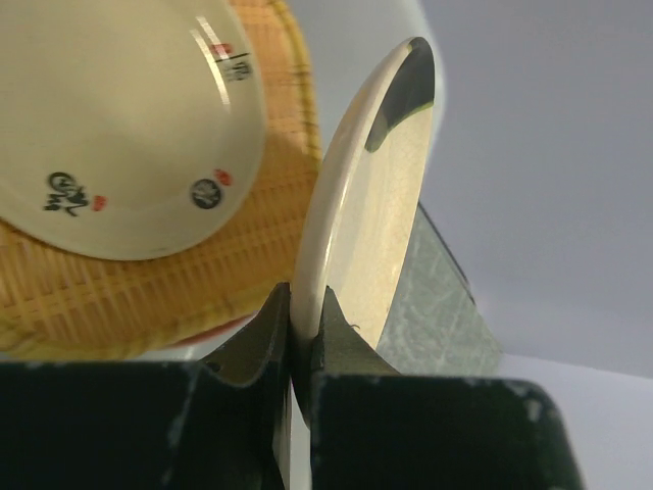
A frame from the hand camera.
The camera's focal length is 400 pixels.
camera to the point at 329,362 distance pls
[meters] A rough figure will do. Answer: 0.08
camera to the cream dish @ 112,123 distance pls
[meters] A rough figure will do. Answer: 0.18
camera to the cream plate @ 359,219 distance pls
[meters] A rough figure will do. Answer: 0.19
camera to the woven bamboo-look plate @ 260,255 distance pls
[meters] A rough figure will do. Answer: 0.24
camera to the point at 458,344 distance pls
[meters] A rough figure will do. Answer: 0.75
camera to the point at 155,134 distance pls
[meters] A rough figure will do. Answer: 0.20
